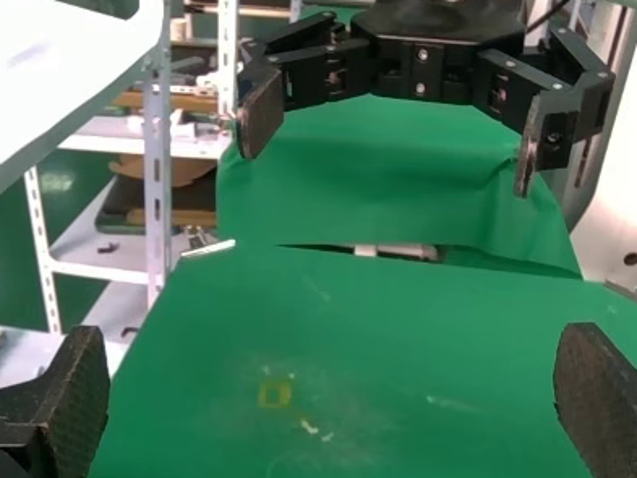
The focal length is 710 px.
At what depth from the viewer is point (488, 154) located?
4.536 feet

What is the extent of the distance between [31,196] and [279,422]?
49.12 inches

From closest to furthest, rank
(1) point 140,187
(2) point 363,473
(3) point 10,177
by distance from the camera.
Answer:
(3) point 10,177 → (2) point 363,473 → (1) point 140,187

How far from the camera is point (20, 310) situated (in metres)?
2.099

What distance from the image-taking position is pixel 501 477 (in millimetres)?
619

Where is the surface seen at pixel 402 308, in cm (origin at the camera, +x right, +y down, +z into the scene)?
(9.9, 8.4, 84.0)

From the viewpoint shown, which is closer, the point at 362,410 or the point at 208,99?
the point at 362,410

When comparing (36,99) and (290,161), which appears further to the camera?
(290,161)

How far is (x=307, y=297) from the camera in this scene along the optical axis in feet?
2.782

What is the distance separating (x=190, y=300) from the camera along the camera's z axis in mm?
822

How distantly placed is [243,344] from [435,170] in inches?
29.78

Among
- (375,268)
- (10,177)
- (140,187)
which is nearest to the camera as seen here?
(10,177)

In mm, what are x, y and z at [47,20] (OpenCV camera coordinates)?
(-260, -209, 680)

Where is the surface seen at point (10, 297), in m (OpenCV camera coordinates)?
(-0.970, 0.184, 2.161)

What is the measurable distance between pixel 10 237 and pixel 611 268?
199.2 centimetres

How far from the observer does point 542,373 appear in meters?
0.752

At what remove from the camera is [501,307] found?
860mm

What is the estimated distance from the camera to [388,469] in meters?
0.615

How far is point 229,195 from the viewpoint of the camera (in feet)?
4.780

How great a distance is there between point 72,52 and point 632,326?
0.681 meters

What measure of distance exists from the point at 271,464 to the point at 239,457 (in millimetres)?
30

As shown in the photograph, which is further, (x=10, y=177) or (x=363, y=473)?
(x=363, y=473)

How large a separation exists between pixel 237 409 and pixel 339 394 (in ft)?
0.339
